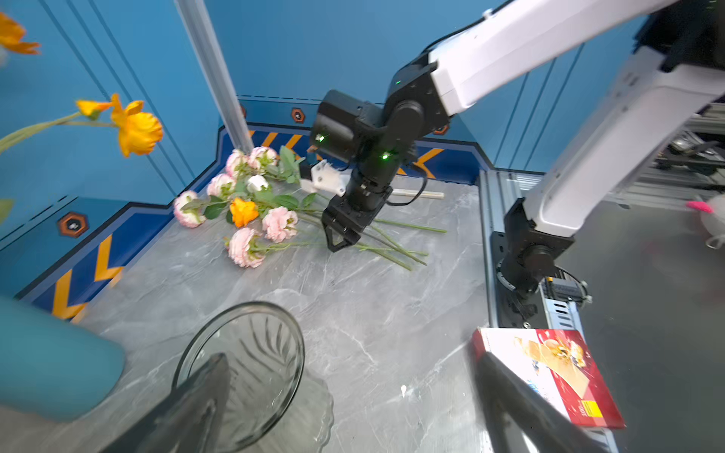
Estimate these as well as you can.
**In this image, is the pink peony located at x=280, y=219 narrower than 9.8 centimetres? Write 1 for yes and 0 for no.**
1

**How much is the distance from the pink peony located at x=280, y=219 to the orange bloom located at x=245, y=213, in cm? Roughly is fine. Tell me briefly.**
They're about 10 centimetres apart.

